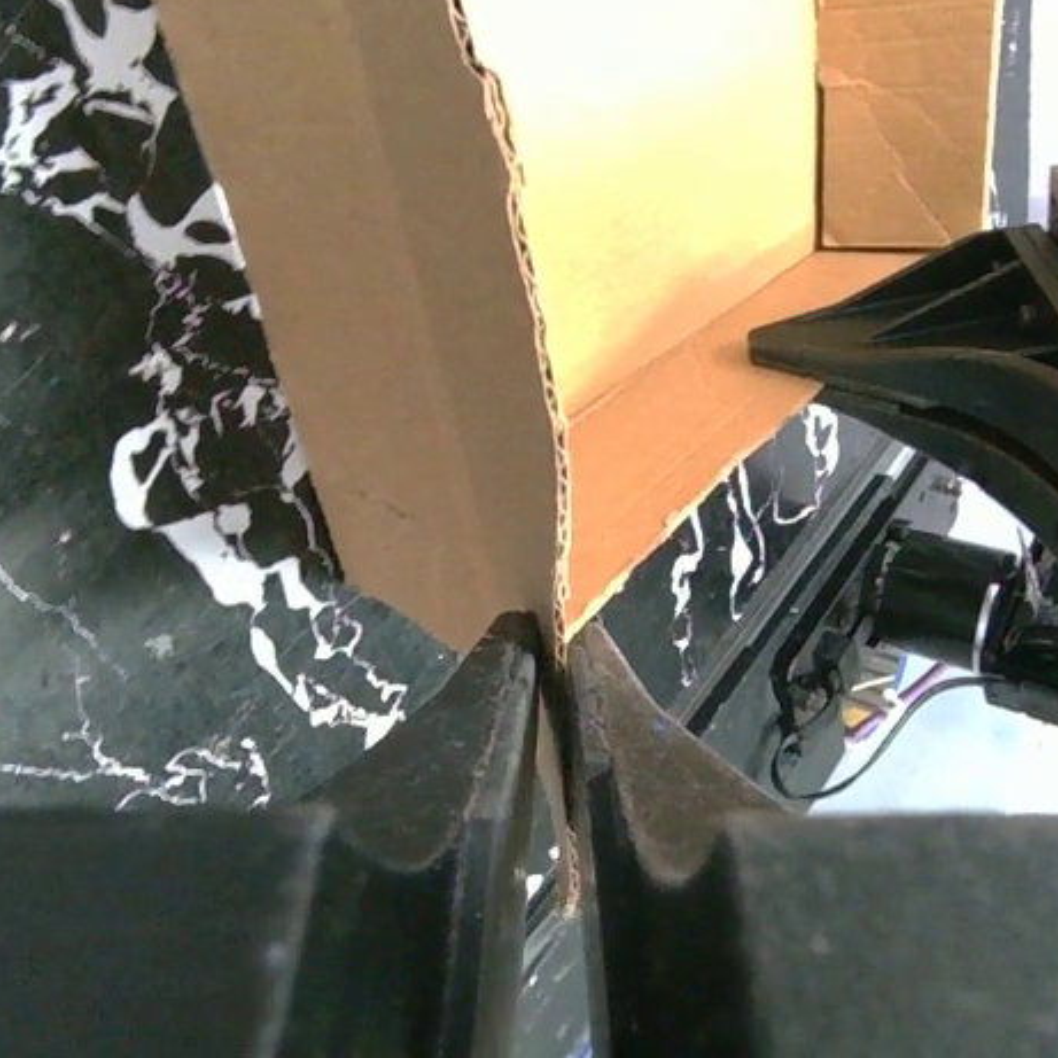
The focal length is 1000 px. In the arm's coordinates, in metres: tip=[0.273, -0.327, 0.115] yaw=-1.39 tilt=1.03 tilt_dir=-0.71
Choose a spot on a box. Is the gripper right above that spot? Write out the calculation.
Box: pixel (558, 157)
Spot straight below the gripper: (191, 516)
Offset right in the picture: about 0.108 m
Offset up in the picture: about 0.074 m
Picture right, in the arm's axes = (cos(yaw), sin(yaw)) = (cos(-1.39), sin(-1.39)) = (0.180, -0.984)
Picture up, in the arm's axes = (-sin(yaw), cos(yaw)) = (0.984, 0.180)
Move = offset right * picture right + offset up * picture up = 0.108 * (0.180, -0.984) + 0.074 * (0.984, 0.180) = (0.092, -0.093) m
Target = tip + move = (0.273, -0.327) + (0.092, -0.093) = (0.365, -0.420) m
Length of the move = sqrt(0.092^2 + (-0.093)^2) = 0.131 m
Lined up (within 0.02 m)? 0.131 >= 0.02, so no
